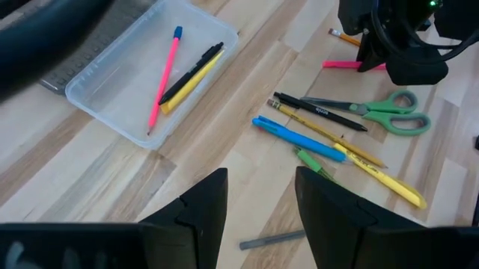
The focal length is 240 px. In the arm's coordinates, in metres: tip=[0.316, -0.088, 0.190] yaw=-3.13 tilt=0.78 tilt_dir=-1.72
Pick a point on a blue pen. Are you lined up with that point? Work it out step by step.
Blue pen: at (295, 137)
Where the gripper would land if lowered straight down: (225, 219)
Gap right in the image ≈ 0.090 m
Gap up in the image ≈ 0.105 m
Image right, in the arm's axes = (cos(yaw), sin(yaw)) = (cos(-3.13), sin(-3.13)) = (-1.000, -0.012)
Image up, in the arm's axes = (-sin(yaw), cos(yaw)) = (0.012, -1.000)
Move = gap right × image right + gap up × image up = 0.090 × (-1.000, -0.012) + 0.105 × (0.012, -1.000) = (-0.089, -0.106) m
Goal = tip + move = (0.316, -0.088) + (-0.089, -0.106) = (0.227, -0.194) m
Length of the move = √((-0.089)² + (-0.106)²) = 0.138 m
Lined up (within 0.02 m)? 0.138 ≥ 0.02, so no
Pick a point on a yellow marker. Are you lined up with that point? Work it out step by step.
Yellow marker: at (382, 178)
Where the gripper would land if lowered straight down: (225, 219)
Gap right in the image ≈ 0.208 m
Gap up in the image ≈ 0.053 m
Image right, in the arm's axes = (cos(yaw), sin(yaw)) = (cos(-3.13), sin(-3.13)) = (-1.000, -0.012)
Image up, in the arm's axes = (-sin(yaw), cos(yaw)) = (0.012, -1.000)
Move = gap right × image right + gap up × image up = 0.208 × (-1.000, -0.012) + 0.053 × (0.012, -1.000) = (-0.207, -0.055) m
Goal = tip + move = (0.316, -0.088) + (-0.207, -0.055) = (0.109, -0.143) m
Length of the move = √((-0.207)² + (-0.055)²) = 0.214 m
Lined up (within 0.02 m)? 0.214 ≥ 0.02, so no
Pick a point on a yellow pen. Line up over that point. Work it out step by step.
Yellow pen: at (187, 84)
Where the gripper would land if lowered straight down: (225, 219)
Gap right in the image ≈ -0.059 m
Gap up in the image ≈ 0.177 m
Image right, in the arm's axes = (cos(yaw), sin(yaw)) = (cos(-3.13), sin(-3.13)) = (-1.000, -0.012)
Image up, in the arm's axes = (-sin(yaw), cos(yaw)) = (0.012, -1.000)
Move = gap right × image right + gap up × image up = -0.059 × (-1.000, -0.012) + 0.177 × (0.012, -1.000) = (0.061, -0.176) m
Goal = tip + move = (0.316, -0.088) + (0.061, -0.176) = (0.377, -0.264) m
Length of the move = √(0.061² + (-0.176)²) = 0.186 m
Already lined up (within 0.02 m)? 0.186 ≥ 0.02, so no
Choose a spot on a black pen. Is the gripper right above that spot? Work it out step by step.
Black pen: at (318, 112)
Where the gripper would land if lowered straight down: (225, 219)
Gap right in the image ≈ 0.131 m
Gap up in the image ≈ 0.148 m
Image right, in the arm's axes = (cos(yaw), sin(yaw)) = (cos(-3.13), sin(-3.13)) = (-1.000, -0.012)
Image up, in the arm's axes = (-sin(yaw), cos(yaw)) = (0.012, -1.000)
Move = gap right × image right + gap up × image up = 0.131 × (-1.000, -0.012) + 0.148 × (0.012, -1.000) = (-0.129, -0.150) m
Goal = tip + move = (0.316, -0.088) + (-0.129, -0.150) = (0.187, -0.238) m
Length of the move = √((-0.129)² + (-0.150)²) = 0.198 m
Lined up (within 0.02 m)? 0.198 ≥ 0.02, so no
